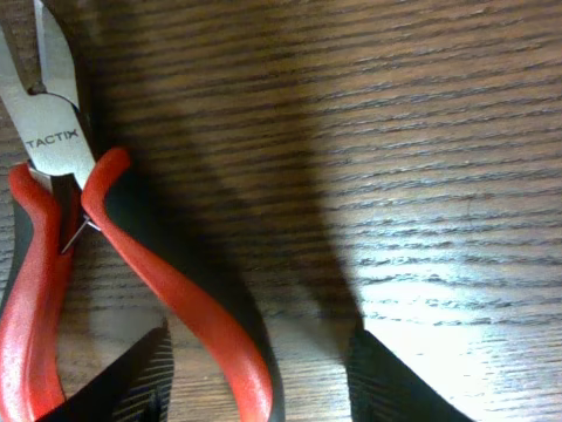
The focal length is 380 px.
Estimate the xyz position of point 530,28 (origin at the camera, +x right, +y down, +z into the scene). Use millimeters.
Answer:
(48, -35, 75)

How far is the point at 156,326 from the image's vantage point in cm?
9.4

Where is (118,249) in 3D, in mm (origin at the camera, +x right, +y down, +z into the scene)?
(-32, 8, 74)

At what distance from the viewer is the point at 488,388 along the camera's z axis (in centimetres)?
10.5

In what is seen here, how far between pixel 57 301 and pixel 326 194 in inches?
2.62

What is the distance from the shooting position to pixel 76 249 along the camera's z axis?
0.086 m

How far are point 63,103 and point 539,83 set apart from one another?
0.093 metres

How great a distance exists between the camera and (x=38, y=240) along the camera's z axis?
73 millimetres

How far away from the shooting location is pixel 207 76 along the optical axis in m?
0.075

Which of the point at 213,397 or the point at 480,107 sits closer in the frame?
the point at 480,107

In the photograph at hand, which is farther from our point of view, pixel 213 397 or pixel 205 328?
pixel 213 397

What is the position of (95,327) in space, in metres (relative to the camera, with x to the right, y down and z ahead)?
(-0.047, 0.030, 0.094)

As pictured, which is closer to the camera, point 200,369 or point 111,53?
point 111,53

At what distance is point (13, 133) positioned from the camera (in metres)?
0.077

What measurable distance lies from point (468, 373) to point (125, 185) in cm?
9.8

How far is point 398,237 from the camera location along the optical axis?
0.291ft

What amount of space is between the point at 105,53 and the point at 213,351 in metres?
0.066

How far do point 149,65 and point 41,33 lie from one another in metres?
0.019

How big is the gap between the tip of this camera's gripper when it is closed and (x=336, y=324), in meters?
0.021

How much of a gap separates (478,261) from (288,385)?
5.7 cm

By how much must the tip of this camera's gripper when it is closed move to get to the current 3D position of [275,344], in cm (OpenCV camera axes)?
(0.5, -0.1, 0.2)

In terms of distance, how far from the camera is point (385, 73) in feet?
0.251

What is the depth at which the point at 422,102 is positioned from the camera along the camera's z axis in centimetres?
7.9

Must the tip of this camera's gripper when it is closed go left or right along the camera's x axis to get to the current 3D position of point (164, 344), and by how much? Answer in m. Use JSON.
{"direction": "left", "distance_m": 0.021}
